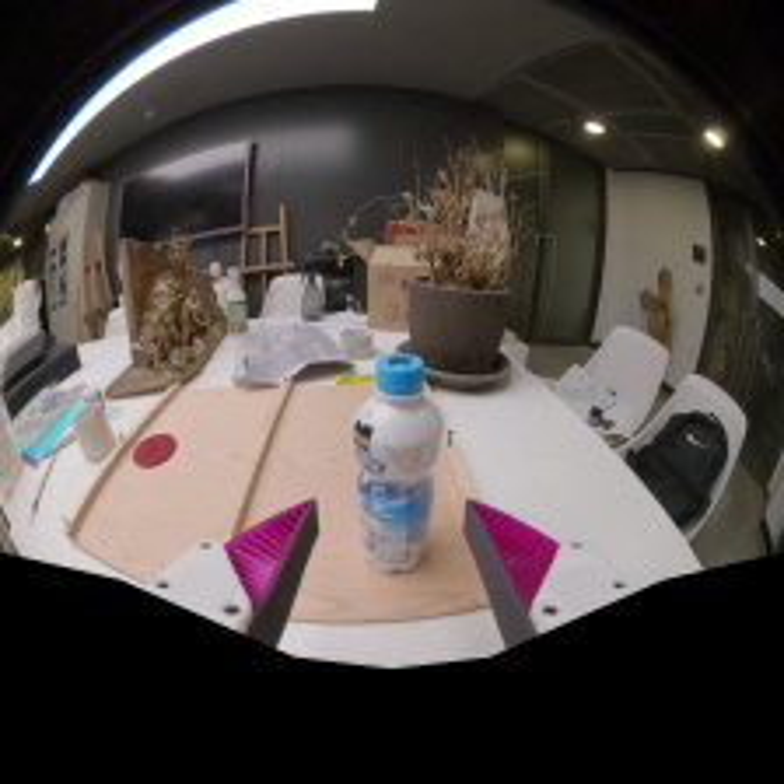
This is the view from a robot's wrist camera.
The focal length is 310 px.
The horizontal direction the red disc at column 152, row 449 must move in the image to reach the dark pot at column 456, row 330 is right.
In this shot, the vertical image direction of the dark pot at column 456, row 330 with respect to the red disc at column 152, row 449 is up.
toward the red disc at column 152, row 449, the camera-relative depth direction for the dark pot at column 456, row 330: closer
